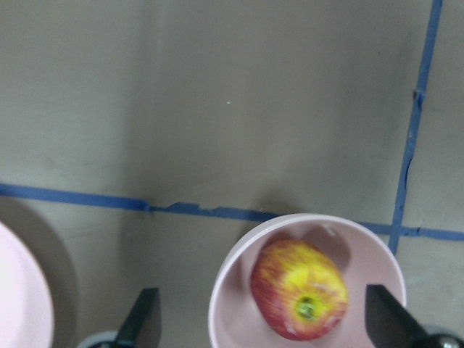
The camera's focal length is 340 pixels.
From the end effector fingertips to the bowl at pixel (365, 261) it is 14.7 centimeters.
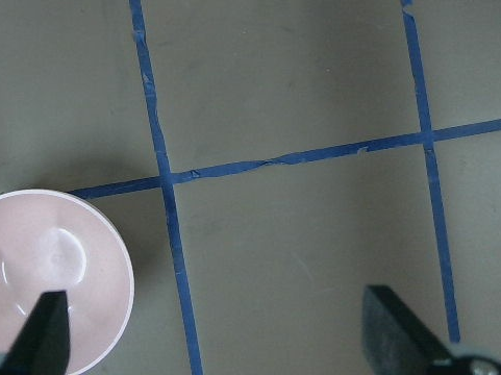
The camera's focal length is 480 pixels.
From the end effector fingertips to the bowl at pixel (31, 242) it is 30.4 centimeters.
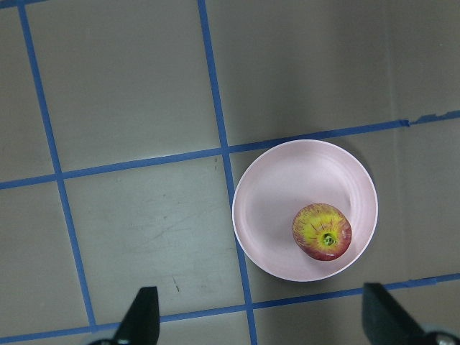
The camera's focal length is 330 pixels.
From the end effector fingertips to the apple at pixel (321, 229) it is 26.9 centimeters.
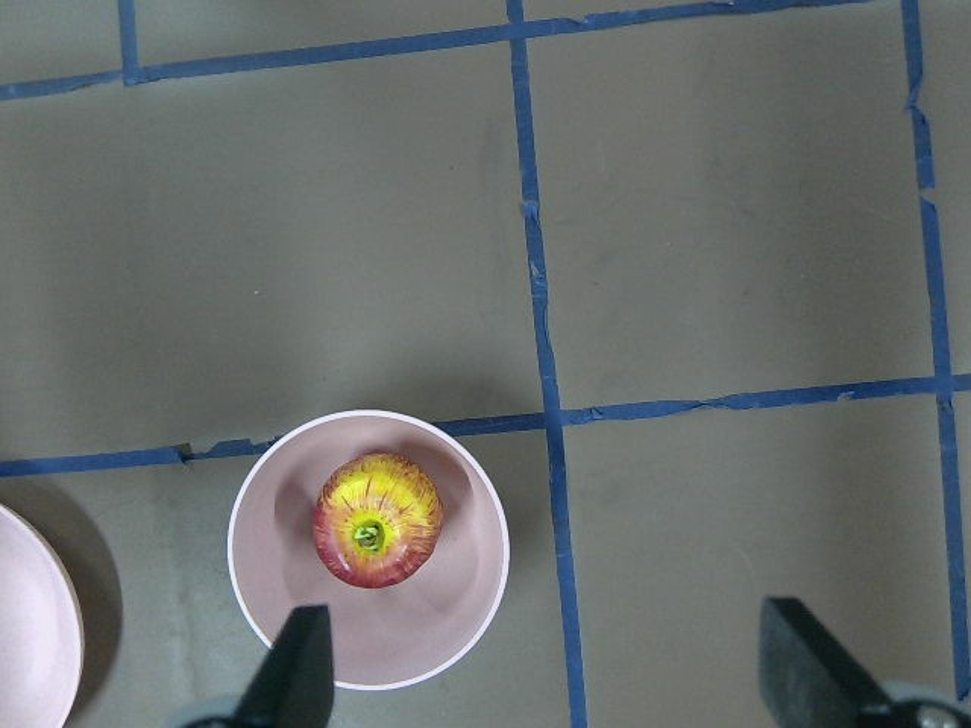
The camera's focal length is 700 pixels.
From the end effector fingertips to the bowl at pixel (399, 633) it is 27.7 centimeters.
